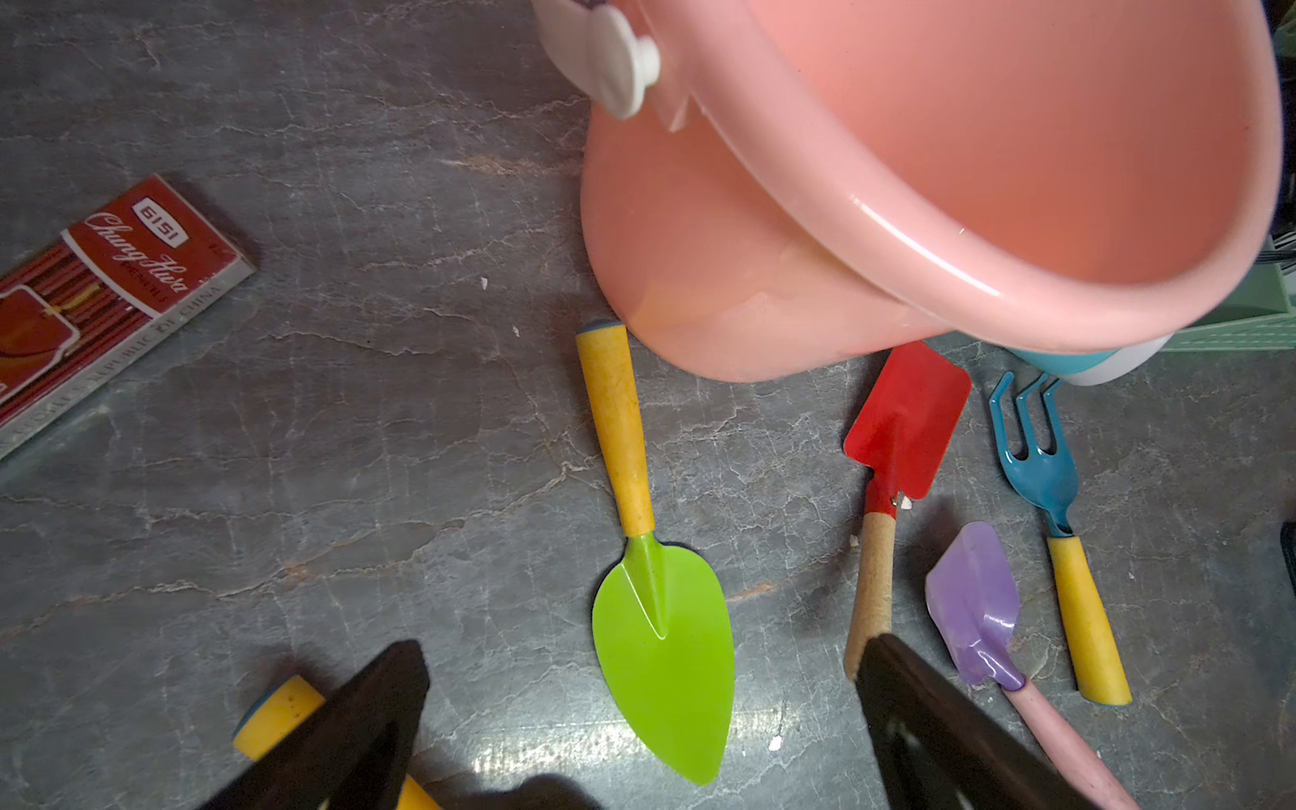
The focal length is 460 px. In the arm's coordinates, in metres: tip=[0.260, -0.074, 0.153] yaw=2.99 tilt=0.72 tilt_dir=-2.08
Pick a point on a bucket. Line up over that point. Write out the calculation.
Bucket: pixel (879, 175)
Going straight down, the gripper lands at: (559, 566)
Offset right in the image ≈ 0.031 m
Offset up in the image ≈ 0.083 m
Image right, in the arm's axes = (cos(yaw), sin(yaw)) = (cos(2.99), sin(2.99)) = (-0.989, 0.151)
Image up, in the arm's axes = (-sin(yaw), cos(yaw)) = (-0.151, -0.989)
Move = offset right × image right + offset up × image up = 0.031 × (-0.989, 0.151) + 0.083 × (-0.151, -0.989) = (-0.043, -0.077) m
Goal = tip + move = (0.260, -0.074) + (-0.043, -0.077) = (0.217, -0.151) m
Length of the move = √((-0.043)² + (-0.077)²) = 0.088 m
Lined up before the move (within 0.02 m)? 0.088 ≥ 0.02, so no
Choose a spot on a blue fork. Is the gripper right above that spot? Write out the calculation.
Blue fork: pixel (1041, 476)
Going straight down, the gripper lands at: (559, 566)
Offset right in the image ≈ 0.347 m
Offset up in the image ≈ 0.044 m
Image right, in the arm's axes = (cos(yaw), sin(yaw)) = (cos(2.99), sin(2.99)) = (-0.989, 0.151)
Image up, in the arm's axes = (-sin(yaw), cos(yaw)) = (-0.151, -0.989)
Move = offset right × image right + offset up × image up = 0.347 × (-0.989, 0.151) + 0.044 × (-0.151, -0.989) = (-0.350, 0.009) m
Goal = tip + move = (0.260, -0.074) + (-0.350, 0.009) = (-0.090, -0.065) m
Length of the move = √((-0.350)² + 0.009²) = 0.350 m
Lined up (within 0.02 m)? 0.350 ≥ 0.02, so no
